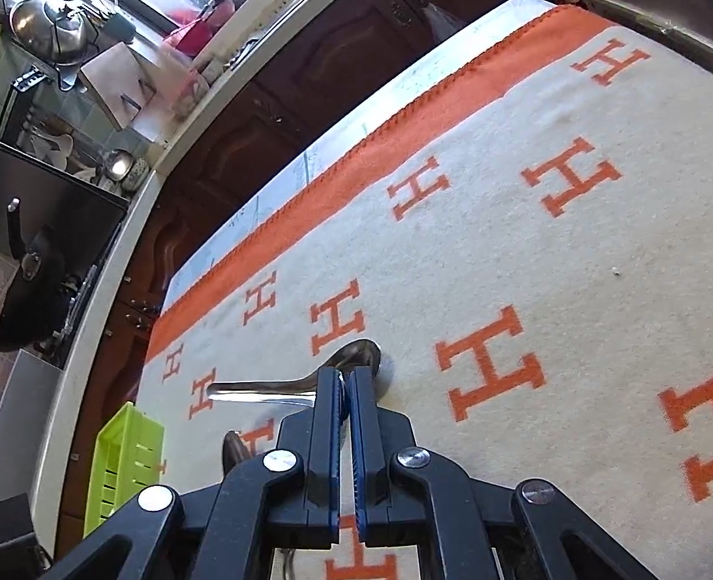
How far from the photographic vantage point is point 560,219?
0.183m

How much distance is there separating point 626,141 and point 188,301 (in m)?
0.504

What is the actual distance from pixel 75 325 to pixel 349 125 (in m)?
0.635

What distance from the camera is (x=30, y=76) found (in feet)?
2.377

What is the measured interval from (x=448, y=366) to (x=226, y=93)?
839 millimetres

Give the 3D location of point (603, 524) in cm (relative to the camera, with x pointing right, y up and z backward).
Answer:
(9.0, -8.5, -10.6)

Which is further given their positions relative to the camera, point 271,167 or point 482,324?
point 271,167

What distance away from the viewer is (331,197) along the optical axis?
0.358 metres

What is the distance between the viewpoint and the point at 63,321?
2.516 feet

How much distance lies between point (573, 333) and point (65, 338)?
2.734ft

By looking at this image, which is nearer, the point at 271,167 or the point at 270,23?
the point at 271,167

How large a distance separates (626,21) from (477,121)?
24.70 inches

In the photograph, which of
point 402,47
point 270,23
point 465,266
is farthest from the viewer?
point 270,23

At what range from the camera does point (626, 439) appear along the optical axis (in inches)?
4.60

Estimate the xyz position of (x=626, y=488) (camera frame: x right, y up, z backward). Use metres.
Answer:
(0.099, -0.072, -0.107)

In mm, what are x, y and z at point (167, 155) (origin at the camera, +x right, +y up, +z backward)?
(-471, 336, -883)

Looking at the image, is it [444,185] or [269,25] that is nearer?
[444,185]

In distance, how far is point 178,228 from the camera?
0.899 m

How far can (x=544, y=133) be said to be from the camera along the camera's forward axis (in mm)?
216

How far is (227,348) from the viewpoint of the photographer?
35.6cm

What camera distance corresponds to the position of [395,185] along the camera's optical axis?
0.298m

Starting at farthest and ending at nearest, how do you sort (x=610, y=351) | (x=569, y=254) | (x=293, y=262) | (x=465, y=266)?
(x=293, y=262) > (x=465, y=266) > (x=569, y=254) > (x=610, y=351)

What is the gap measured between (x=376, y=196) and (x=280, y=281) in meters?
0.113
